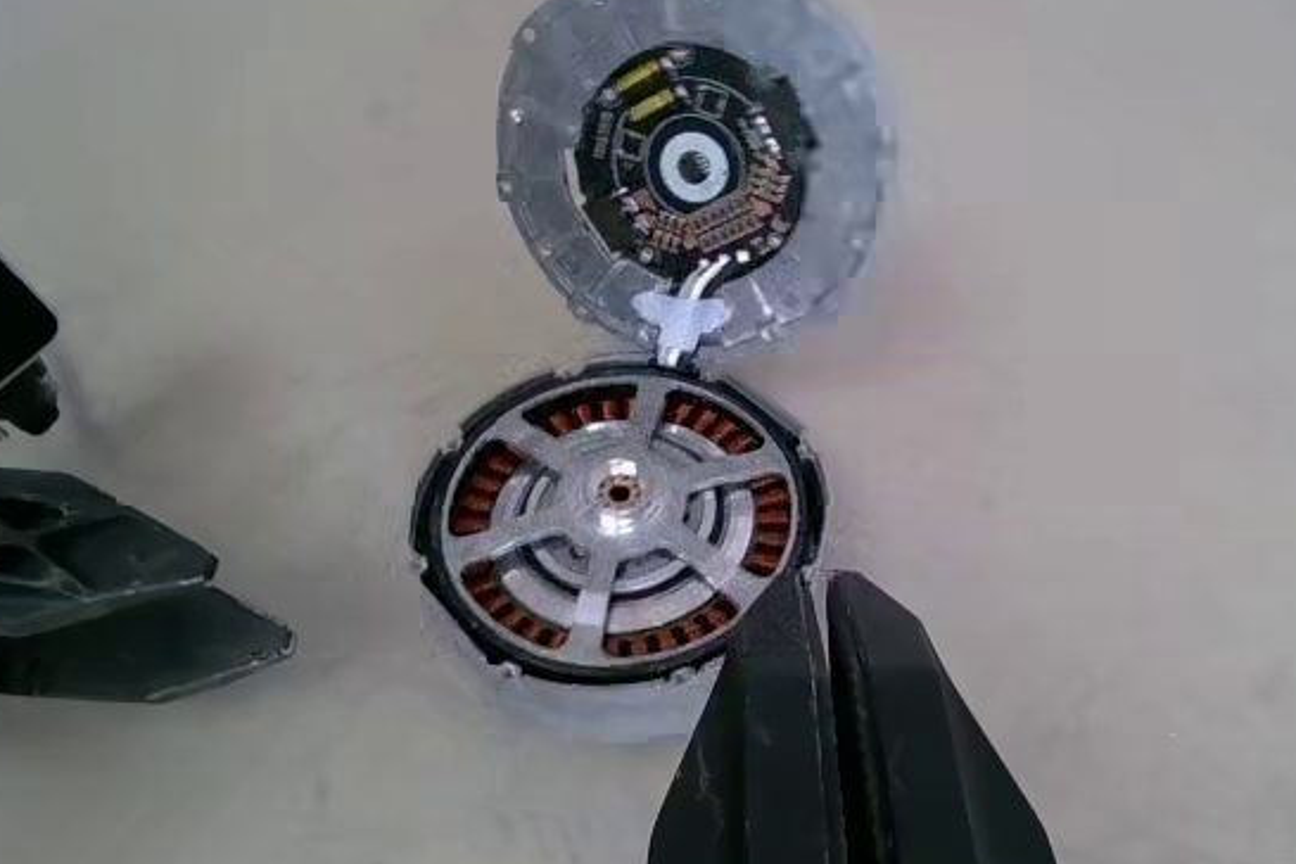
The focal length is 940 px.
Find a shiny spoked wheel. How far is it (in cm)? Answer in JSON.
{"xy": [611, 513], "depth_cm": 20.9}
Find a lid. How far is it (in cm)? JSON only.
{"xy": [694, 145], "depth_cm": 20.3}
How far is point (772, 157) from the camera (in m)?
0.203
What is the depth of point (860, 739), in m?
0.075
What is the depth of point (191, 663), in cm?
19.3
